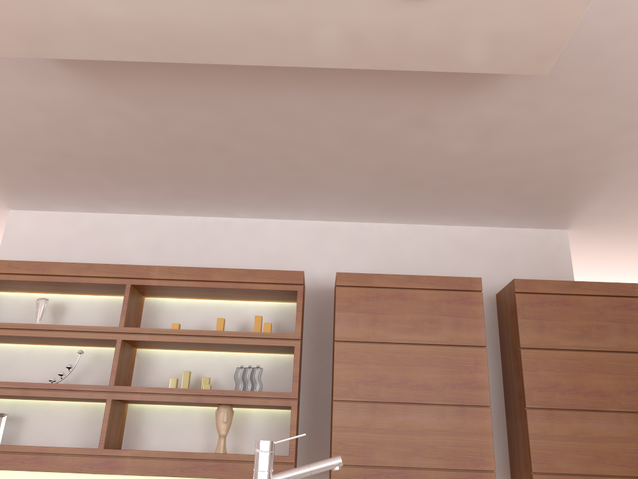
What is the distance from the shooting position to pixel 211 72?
2.44 metres

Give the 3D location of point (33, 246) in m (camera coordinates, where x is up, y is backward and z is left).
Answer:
(-0.05, -3.87, 2.00)

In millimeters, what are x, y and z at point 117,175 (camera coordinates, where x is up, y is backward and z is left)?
(394, -3405, 1242)

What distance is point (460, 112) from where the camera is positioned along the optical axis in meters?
2.66

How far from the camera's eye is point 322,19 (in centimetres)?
193

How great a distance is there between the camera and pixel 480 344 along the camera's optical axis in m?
3.27

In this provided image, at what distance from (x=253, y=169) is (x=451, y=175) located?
117 cm

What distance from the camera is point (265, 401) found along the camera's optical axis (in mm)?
3147

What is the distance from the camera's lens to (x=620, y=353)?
3.26m

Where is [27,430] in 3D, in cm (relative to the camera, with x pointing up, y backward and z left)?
(-116, -337, 178)

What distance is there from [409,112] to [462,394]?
1.63 m

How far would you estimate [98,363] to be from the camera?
3514 millimetres

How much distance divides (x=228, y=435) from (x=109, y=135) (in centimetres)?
188

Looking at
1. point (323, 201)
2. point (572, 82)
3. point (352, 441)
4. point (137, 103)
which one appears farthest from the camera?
point (323, 201)

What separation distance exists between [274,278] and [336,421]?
92 centimetres

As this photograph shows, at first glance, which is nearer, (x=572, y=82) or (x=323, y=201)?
(x=572, y=82)

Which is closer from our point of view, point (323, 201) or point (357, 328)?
point (357, 328)

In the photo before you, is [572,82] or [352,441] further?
[352,441]

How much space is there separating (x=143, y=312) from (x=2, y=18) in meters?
2.09

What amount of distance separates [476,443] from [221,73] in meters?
2.37

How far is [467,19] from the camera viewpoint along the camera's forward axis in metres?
1.90

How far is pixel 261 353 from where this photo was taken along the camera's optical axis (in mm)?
3544

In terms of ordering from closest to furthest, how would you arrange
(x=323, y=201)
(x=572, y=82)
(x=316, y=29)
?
1. (x=316, y=29)
2. (x=572, y=82)
3. (x=323, y=201)
